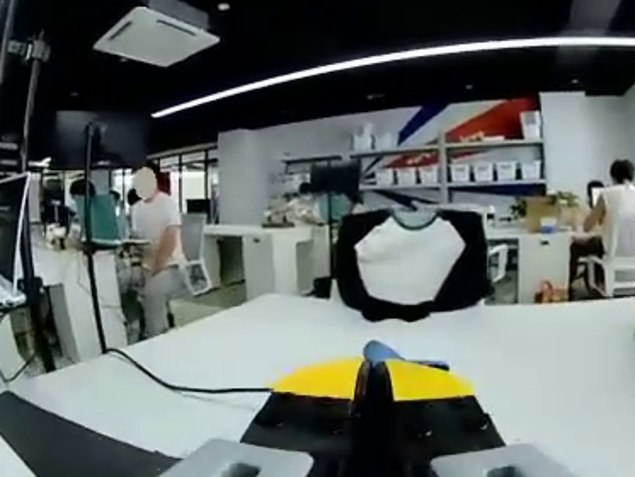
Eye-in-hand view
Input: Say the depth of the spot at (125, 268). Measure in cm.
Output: About 222.0 centimetres.
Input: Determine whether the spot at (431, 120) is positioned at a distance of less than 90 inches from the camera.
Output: Nope.
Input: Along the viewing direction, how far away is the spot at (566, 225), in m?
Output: I'd estimate 2.309 metres.
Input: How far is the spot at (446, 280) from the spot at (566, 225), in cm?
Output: Approximately 207.4 centimetres.
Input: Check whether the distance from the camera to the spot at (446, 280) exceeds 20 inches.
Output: Yep.
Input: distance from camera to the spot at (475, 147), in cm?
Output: The spot at (475, 147) sits about 451.2 centimetres away.
